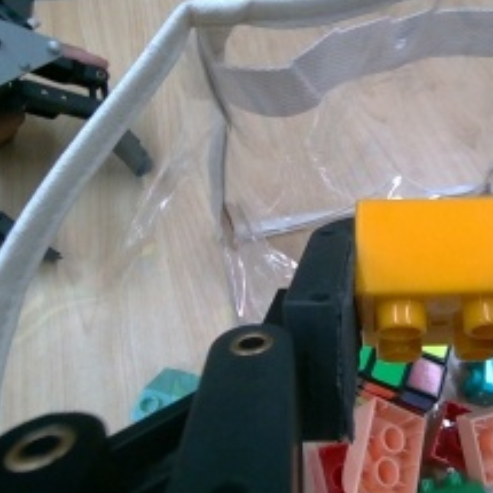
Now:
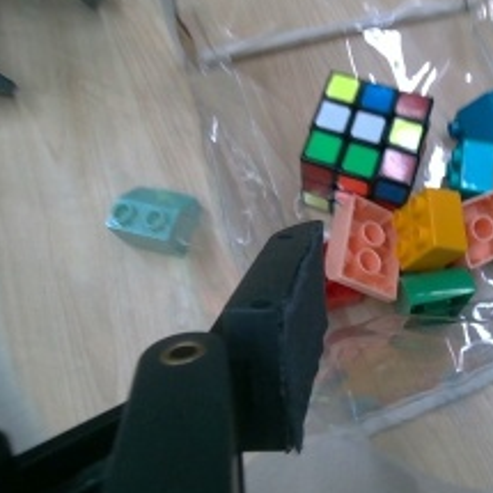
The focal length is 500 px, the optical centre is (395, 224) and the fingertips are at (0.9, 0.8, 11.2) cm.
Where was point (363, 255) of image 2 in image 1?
[381, 465]
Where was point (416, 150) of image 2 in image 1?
[443, 358]
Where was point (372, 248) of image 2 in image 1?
[391, 456]
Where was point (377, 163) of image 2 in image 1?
[404, 375]
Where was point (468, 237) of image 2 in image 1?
[488, 453]
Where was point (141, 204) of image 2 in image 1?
[167, 396]
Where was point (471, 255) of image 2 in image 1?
[487, 473]
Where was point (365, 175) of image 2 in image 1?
[392, 384]
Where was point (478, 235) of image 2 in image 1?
out of view
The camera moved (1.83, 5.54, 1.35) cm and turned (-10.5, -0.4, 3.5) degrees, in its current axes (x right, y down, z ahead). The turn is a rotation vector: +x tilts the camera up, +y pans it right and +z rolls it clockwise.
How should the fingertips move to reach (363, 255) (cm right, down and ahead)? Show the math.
Match in image 1: (381, 465)
Lens distortion: small
Without the rotation = (381, 465) rotated by (10.5, 0.4, -3.5) degrees = (396, 360)
Disparity in y = 360 − 255 = 105 px
Pixels from centre = 360 − 224 = 136 px
Depth = (focal length × move down − pixels from centre × move ahead) ÷ disparity = (500 × 5.54 − 136 × 1.35) ÷ 105 = (2770 − 183.6) ÷ 105 = 2586.4 ÷ 105 = 24.6 cm
Right of the camera = (x − centre x) × depth ÷ focal length = (363 − 395) × 24.6 ÷ 500 = -1.6 cm
Down from the camera = (y − centre y) × depth ÷ focal length = (255 − 224) × 24.6 ÷ 500 = 1.5 cm
From the fingertips = (right, down, depth) − fingertips = (-1.6, 1.5, 24.6) − (0.9, 0.8, 11.2) = (-2.5, 0.7, 13.4) cm
If I closed now, would that point be between the fingertips? no
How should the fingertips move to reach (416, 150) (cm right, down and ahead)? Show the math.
Match in image 1: (443, 358)
Lens distortion: small
Without the rotation = (443, 358) rotated by (10.5, 0.4, -3.5) degrees = (450, 260)
Disparity in y = 260 − 150 = 110 px
Pixels from centre = 260 − 224 = 36 px
Depth = (focal length × move down − pixels from centre × move ahead) ÷ disparity = (500 × 5.54 − 36 × 1.35) ÷ 110 = (2770 − 48.6) ÷ 110 = 2721.4 ÷ 110 = 24.7 cm
Right of the camera = (x − centre x) × depth ÷ focal length = (416 − 395) × 24.7 ÷ 500 = 1.0 cm
Down from the camera = (y − centre y) × depth ÷ focal length = (150 − 224) × 24.7 ÷ 500 = -3.7 cm
From the fingertips = (right, down, depth) − fingertips = (1.0, -3.7, 24.7) − (0.9, 0.8, 11.2) = (0.1, -4.5, 13.5) cm
If I closed now, would that point be between the fingertips? no
